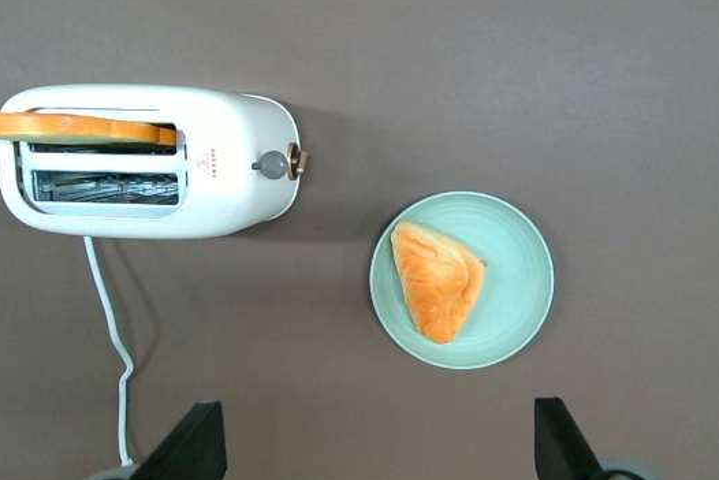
- How far ahead of the fingertips is the toaster at column 227, row 178, measured along the gripper's pointing direction? Use cm. No need to be exact. Use a full sentence.
- Along where the gripper points, the separation between its tips and the toaster at column 227, row 178 is 28 cm.
- Gripper needs to go left or right to reach the toaster at column 227, row 178? Use a full sentence.
- The side of the gripper that the toaster at column 227, row 178 is on is the left.
